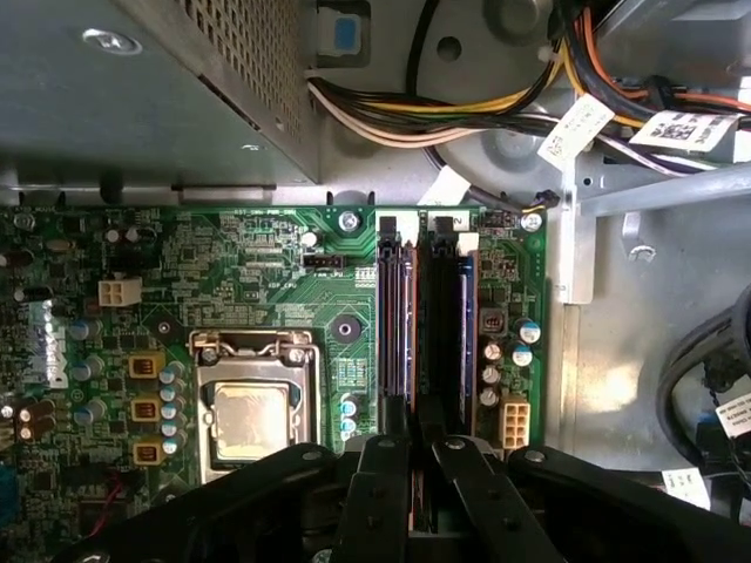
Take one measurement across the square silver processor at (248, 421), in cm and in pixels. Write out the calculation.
Physical size ≈ 3.0 cm
Edges: (215, 422), (289, 420)
Apparent size = sqrt((289 - 215)^2 + (422 - 420)^2) = 74 px
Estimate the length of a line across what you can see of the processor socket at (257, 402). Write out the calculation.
Physical size ≈ 4.9 cm
Edges: (197, 407), (318, 397)
Apparent size = sqrt((318 - 197)^2 + (407 - 397)^2) = 121 px
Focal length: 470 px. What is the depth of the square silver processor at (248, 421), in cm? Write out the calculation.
Depth = focal length * physical size / apparent size = 470 * 3.0 / 74 = 19.1 cm
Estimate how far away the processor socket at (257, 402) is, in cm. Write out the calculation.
Depth = focal length * physical size / apparent size = 470 * 4.9 / 121 = 19.0 cm
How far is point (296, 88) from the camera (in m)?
0.15
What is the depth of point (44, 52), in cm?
5.9
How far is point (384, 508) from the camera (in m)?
0.08
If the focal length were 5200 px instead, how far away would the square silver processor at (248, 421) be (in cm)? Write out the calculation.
Depth = focal length * physical size / apparent size = 5200 * 3.0 / 74 = 210.8 cm
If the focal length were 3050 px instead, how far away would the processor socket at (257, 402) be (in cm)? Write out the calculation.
Depth = focal length * physical size / apparent size = 3050 * 4.9 / 121 = 123.5 cm
